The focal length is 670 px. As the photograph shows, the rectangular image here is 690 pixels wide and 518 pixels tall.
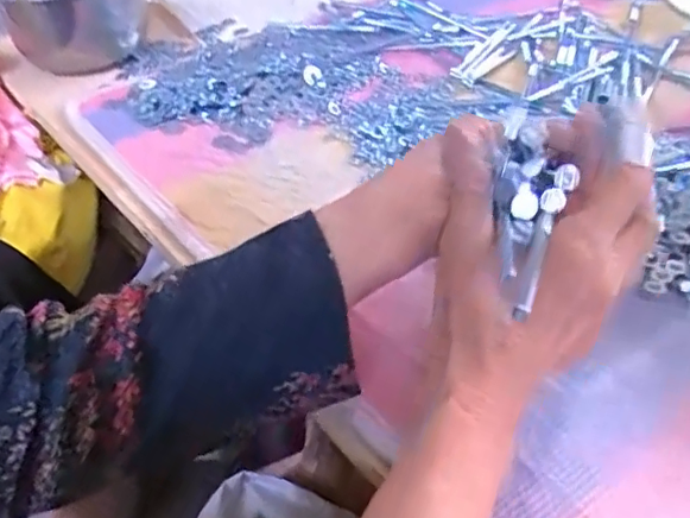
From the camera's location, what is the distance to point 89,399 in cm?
30.5

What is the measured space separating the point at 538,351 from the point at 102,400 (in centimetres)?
19.9

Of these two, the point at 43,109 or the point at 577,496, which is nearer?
the point at 577,496

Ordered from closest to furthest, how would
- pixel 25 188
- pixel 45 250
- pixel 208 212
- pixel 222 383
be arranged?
pixel 222 383
pixel 208 212
pixel 45 250
pixel 25 188

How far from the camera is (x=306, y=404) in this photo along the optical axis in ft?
1.141

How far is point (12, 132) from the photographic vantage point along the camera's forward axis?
2.426 ft

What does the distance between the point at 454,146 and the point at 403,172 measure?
36mm

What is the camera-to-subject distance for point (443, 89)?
64.6cm

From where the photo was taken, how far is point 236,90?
2.152 ft

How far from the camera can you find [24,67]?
2.476 ft

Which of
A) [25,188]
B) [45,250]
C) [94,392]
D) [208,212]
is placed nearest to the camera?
[94,392]

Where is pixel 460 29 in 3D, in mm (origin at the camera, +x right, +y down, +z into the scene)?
(124, -246, 732)

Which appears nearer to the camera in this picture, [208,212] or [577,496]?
[577,496]

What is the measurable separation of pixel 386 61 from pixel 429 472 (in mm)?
516

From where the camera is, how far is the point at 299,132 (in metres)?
0.609

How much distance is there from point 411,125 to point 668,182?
0.214 metres

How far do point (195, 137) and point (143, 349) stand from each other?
343 millimetres

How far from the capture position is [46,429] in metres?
0.298

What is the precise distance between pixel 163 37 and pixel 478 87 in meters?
0.387

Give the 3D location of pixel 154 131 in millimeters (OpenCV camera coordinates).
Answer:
(-175, -117, 619)

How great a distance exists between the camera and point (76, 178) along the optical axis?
0.732m

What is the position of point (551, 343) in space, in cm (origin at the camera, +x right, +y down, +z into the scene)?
(9.0, 3.7, 28.9)

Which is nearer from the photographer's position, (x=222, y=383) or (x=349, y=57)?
(x=222, y=383)
